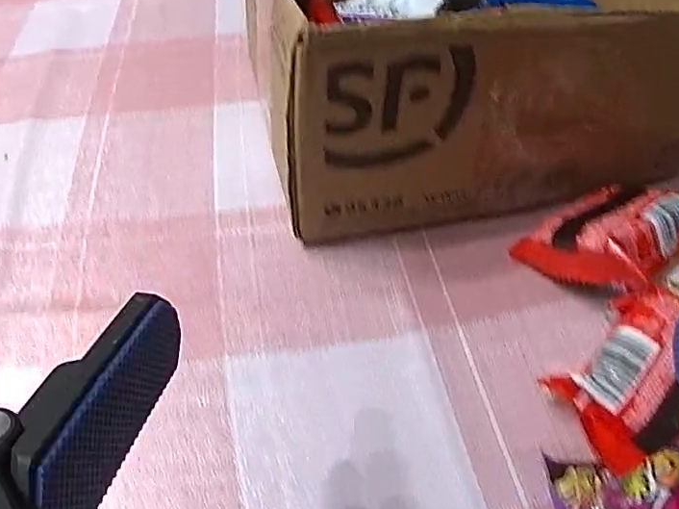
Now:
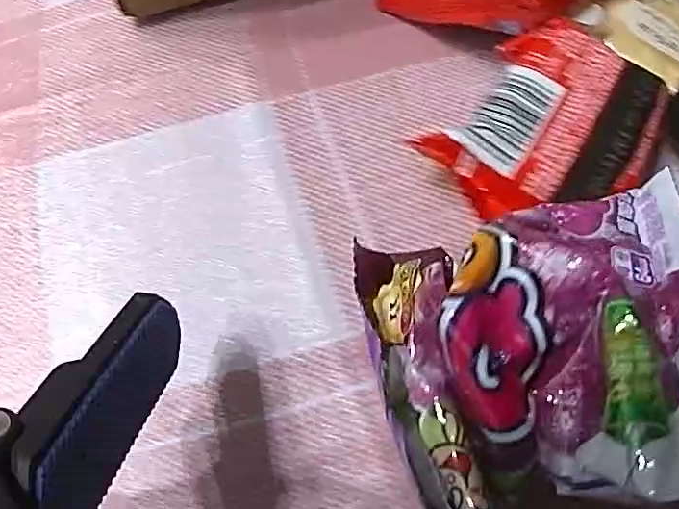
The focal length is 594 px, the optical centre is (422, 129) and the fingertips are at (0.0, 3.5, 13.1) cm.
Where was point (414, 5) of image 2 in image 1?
[544, 261]
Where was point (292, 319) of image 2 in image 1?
[444, 505]
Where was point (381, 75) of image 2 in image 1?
[515, 319]
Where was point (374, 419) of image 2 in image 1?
out of view
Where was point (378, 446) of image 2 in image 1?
out of view
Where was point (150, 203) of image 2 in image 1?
[328, 407]
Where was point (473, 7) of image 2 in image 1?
[593, 272]
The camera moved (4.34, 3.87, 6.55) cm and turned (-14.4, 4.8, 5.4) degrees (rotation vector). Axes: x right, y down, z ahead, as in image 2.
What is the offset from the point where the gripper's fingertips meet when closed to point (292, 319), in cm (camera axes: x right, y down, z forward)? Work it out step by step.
Match in image 1: (444, 505)
Lens distortion: too large to triangulate
Estimated depth ≈ 17.9 cm
Right of the camera ≈ -4.1 cm
Down from the camera ≈ 6.1 cm
Offset = (right, down, depth) - fingertips = (-4.1, 6.1, 17.9) - (0.0, 3.5, 13.1) = (-4.1, 2.6, 4.8) cm
Between the fingers? no
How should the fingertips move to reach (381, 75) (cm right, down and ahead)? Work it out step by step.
Match in image 1: (515, 319)
Lens distortion: small
Without the rotation = (515, 319) rotated by (14.4, -4.8, -5.4) degrees = (471, 156)
Shift in x = 471 - 381 = 90 px
Pixels from centre = 471 - 422 = 49 px
Depth = (focal length · move right - pixels from centre · move ahead) / shift = (594 · 4.34 - 49 · 6.55) / 90 = (2577.96 - 320.95) / 90 = 2257.01 / 90 = 25.1 cm
Right of the camera = (x - centre x) · depth / focal length = (381 - 422) · 25.1 / 594 = -1.7 cm
Down from the camera = (y - centre y) · depth / focal length = (75 - 129) · 25.1 / 594 = -2.3 cm
Offset = (right, down, depth) - fingertips = (-1.7, -2.3, 25.1) - (0.0, 3.5, 13.1) = (-1.7, -5.8, 12.0) cm
Between the fingers? no
